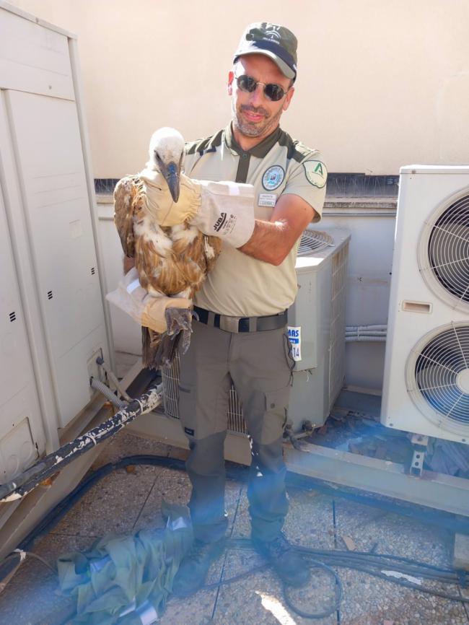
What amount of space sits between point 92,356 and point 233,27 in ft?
6.97

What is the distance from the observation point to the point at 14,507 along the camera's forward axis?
75.7 inches

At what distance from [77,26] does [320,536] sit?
346 cm

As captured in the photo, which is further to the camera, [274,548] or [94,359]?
[94,359]

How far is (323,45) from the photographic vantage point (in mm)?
2738

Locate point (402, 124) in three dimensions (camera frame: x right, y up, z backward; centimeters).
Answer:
(96, 107, -273)

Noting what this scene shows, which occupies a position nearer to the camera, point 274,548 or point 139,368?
point 274,548

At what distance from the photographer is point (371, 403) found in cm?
305

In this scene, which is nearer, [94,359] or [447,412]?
[447,412]

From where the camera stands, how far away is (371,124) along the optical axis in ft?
9.14

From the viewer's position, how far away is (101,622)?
1.76 m

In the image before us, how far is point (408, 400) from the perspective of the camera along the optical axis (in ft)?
6.82

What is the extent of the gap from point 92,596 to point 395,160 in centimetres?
265

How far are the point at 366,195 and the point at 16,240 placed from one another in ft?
6.54

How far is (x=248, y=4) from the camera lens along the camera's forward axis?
280cm

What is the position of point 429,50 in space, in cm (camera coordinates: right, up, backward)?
(105, 141, -258)

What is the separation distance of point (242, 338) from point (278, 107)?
0.87 m

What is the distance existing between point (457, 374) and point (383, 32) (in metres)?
1.90

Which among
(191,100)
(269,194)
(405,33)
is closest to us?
(269,194)

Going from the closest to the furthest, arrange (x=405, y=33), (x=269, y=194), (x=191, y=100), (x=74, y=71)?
(x=269, y=194)
(x=74, y=71)
(x=405, y=33)
(x=191, y=100)

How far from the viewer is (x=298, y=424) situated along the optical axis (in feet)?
7.97

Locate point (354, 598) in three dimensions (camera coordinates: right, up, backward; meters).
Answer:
(0.48, -1.15, -1.92)

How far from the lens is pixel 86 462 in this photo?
94.0 inches
